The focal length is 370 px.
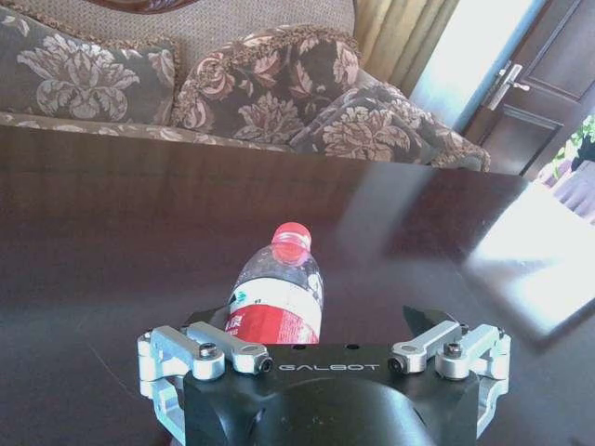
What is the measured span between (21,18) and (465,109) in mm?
2004

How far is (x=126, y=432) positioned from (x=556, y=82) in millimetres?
2483

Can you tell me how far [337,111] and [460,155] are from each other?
458 mm

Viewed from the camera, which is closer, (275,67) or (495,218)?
(495,218)

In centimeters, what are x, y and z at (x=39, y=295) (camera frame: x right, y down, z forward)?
(-16.4, 4.3, 23.0)

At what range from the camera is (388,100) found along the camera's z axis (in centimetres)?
149.7

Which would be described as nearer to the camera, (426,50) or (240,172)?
(240,172)

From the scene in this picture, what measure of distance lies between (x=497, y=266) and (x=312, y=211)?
0.26 m

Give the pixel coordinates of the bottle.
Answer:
[277,299]

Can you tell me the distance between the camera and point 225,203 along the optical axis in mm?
374

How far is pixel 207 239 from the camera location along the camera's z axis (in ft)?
1.07

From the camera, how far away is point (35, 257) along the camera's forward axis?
9.83 inches

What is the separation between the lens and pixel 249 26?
1424 millimetres

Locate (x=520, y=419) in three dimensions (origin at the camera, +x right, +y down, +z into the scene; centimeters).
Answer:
(18.0, 15.7, 29.6)

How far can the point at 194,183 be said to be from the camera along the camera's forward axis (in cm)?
38.1

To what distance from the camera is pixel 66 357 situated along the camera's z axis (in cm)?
20.9

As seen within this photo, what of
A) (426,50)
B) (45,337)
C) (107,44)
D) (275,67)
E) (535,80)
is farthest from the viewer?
(426,50)

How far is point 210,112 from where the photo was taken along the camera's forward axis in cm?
131.9
